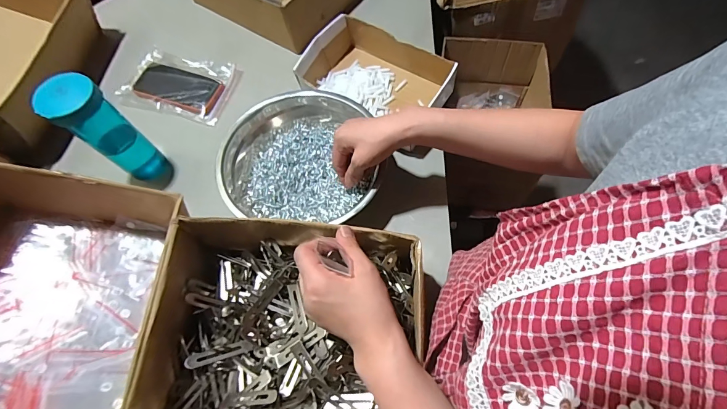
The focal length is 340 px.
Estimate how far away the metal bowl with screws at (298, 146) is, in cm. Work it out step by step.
Edge pixels: (216, 167), (379, 168)
Physical size ≈ 26.0 cm
Apparent size = √((379 − 216)² + (168 − 167)²) = 163 px
Distance = focal length × physical size ÷ apparent size = 340 × 26.0 ÷ 163 = 54.2 cm
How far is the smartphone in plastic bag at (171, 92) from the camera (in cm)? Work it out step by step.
Edge pixels: (116, 96), (239, 74)
Physical size ≈ 23.4 cm
Apparent size = √((239 − 116)² + (96 − 74)²) = 125 px
Distance = focal length × physical size ÷ apparent size = 340 × 23.4 ÷ 125 = 63.6 cm
